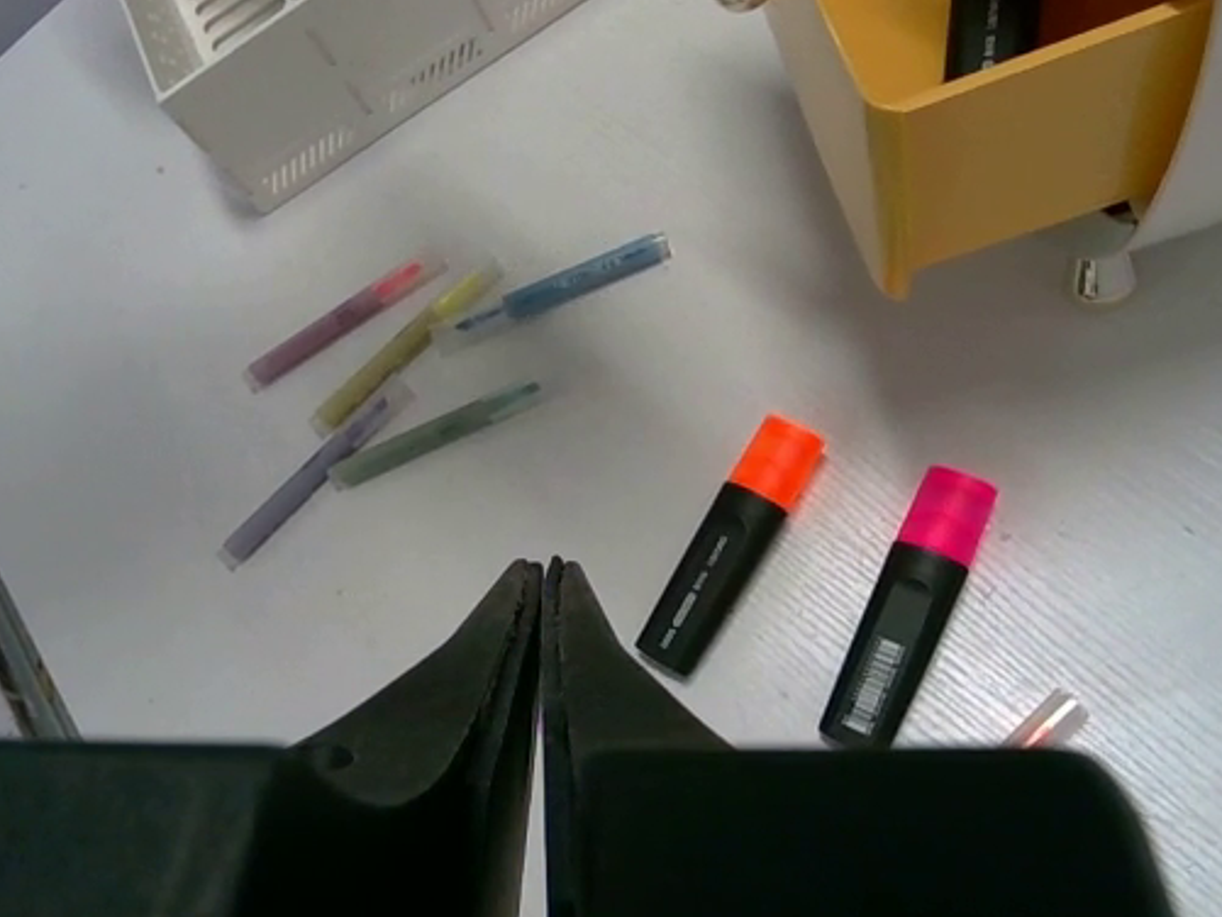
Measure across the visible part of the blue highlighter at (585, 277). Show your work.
True size ≈ 11.9 cm
Edge pixels: (434, 341), (669, 243)
Size in pixels = √((669 − 434)² + (341 − 243)²) = 255 px
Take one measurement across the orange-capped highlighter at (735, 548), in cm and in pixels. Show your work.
True size ≈ 2.5 cm
Edge pixels: (700, 527), (756, 562)
Size in pixels = √((756 − 700)² + (562 − 527)²) = 66 px
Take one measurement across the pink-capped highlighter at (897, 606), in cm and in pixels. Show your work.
True size ≈ 2.6 cm
Edge pixels: (871, 595), (943, 626)
Size in pixels = √((943 − 871)² + (626 − 595)²) = 78 px
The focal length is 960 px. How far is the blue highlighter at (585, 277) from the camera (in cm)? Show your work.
Depth = focal length × true size ÷ size in pixels = 960 × 11.9 ÷ 255 = 44.8 cm
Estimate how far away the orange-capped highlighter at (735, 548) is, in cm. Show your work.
Depth = focal length × true size ÷ size in pixels = 960 × 2.5 ÷ 66 = 36.4 cm
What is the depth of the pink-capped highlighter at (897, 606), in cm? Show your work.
Depth = focal length × true size ÷ size in pixels = 960 × 2.6 ÷ 78 = 32.0 cm
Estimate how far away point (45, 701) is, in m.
0.456
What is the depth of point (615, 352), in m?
0.428
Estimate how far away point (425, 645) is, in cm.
40.0
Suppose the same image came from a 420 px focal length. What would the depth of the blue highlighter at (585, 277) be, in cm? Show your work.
Depth = focal length × true size ÷ size in pixels = 420 × 11.9 ÷ 255 = 19.6 cm
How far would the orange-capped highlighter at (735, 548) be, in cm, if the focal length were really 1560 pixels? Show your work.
Depth = focal length × true size ÷ size in pixels = 1560 × 2.5 ÷ 66 = 59.1 cm
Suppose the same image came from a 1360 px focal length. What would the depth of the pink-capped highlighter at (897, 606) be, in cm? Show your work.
Depth = focal length × true size ÷ size in pixels = 1360 × 2.6 ÷ 78 = 45.3 cm
